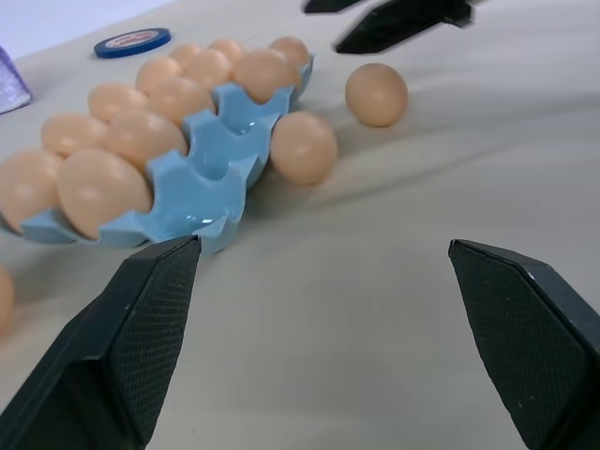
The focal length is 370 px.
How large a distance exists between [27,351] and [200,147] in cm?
12.9

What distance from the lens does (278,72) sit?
0.27 m

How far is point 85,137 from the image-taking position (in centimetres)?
20.9

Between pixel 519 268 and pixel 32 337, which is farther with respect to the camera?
pixel 32 337

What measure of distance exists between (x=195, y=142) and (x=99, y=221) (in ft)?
0.23

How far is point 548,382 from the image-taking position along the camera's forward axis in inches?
2.53

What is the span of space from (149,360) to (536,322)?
7.2 centimetres

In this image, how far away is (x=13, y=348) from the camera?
0.16m

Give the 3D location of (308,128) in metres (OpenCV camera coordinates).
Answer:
(0.005, -0.054, 0.204)

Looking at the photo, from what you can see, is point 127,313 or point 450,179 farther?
point 450,179

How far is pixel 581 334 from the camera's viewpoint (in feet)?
0.19

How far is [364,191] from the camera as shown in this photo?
0.21 meters

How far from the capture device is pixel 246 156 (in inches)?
8.62

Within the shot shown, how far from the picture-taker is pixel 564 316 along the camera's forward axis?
0.204ft

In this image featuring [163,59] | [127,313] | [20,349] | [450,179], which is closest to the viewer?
[127,313]

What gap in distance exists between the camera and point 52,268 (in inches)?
7.84

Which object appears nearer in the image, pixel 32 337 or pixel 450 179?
pixel 32 337

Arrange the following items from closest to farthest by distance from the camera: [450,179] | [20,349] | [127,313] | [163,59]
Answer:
[127,313], [20,349], [450,179], [163,59]

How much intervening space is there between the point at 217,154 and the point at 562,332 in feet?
0.63

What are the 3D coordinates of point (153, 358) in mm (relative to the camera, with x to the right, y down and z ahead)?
(-28, 25, 70)

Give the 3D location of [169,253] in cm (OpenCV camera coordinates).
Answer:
(-2.9, 0.6, 8.1)

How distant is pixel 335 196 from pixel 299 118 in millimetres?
48
